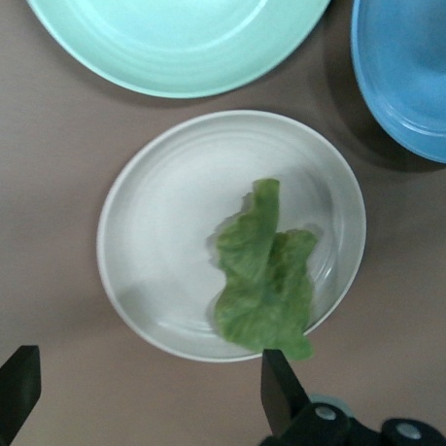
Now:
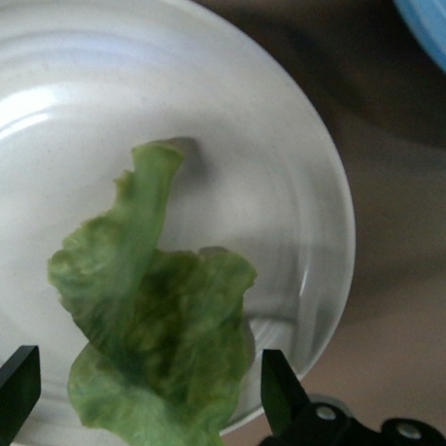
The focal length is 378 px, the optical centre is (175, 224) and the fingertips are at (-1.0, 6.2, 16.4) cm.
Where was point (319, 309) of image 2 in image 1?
[349, 256]
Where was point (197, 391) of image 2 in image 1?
[294, 304]
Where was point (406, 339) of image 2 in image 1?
[394, 277]
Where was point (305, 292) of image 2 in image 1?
[341, 248]
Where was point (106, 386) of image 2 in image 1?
[247, 304]
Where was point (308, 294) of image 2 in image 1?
[343, 249]
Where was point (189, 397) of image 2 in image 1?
[291, 306]
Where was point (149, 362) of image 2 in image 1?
[272, 285]
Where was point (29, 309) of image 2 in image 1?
[189, 273]
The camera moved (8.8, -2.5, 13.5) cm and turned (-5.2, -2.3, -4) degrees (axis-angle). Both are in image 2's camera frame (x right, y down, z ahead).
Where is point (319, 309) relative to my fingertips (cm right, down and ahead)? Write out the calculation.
Match in image 1: (349, 256)
Lens distortion: small
Corrected for the turn = (349, 256) rotated by (5.2, 2.3, 4) degrees = (365, 235)
Parallax in y = 235 - 309 = -74 px
Pixels from centre = 235 - 224 = 11 px
Depth = (focal length * move down - pixels from centre * move ahead) / parallax = (378 * (-2.5) - 11 * 13.5) / (-74) = (-945 - 148.5) / (-74) = -1093.5 / (-74) = 14.8 cm
Right of the camera = (x - centre x) * depth / focal length = (319 - 175) * 14.8 / 378 = 5.6 cm
Down from the camera = (y - centre y) * depth / focal length = (309 - 224) * 14.8 / 378 = 3.3 cm
Offset = (right, down, depth) - fingertips = (5.6, 3.3, 14.8) - (-1.0, 6.2, 16.4) = (6.6, -2.9, -1.6) cm
If I closed now, would that point be between the fingertips? no
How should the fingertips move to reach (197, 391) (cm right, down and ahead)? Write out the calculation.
Match in image 1: (294, 304)
Lens distortion: small
Corrected for the turn = (294, 304) rotated by (5.2, 2.3, 4) degrees = (304, 278)
Parallax in y = 278 - 391 = -113 px
Pixels from centre = 278 - 224 = 54 px
Depth = (focal length * move down - pixels from centre * move ahead) / parallax = (378 * (-2.5) - 54 * 13.5) / (-113) = (-945 - 729) / (-113) = -1674 / (-113) = 14.8 cm
Right of the camera = (x - centre x) * depth / focal length = (197 - 175) * 14.8 / 378 = 0.9 cm
Down from the camera = (y - centre y) * depth / focal length = (391 - 224) * 14.8 / 378 = 6.5 cm
Offset = (right, down, depth) - fingertips = (0.9, 6.5, 14.8) - (-1.0, 6.2, 16.4) = (1.9, 0.3, -1.6) cm
If I closed now, would that point be between the fingertips? yes
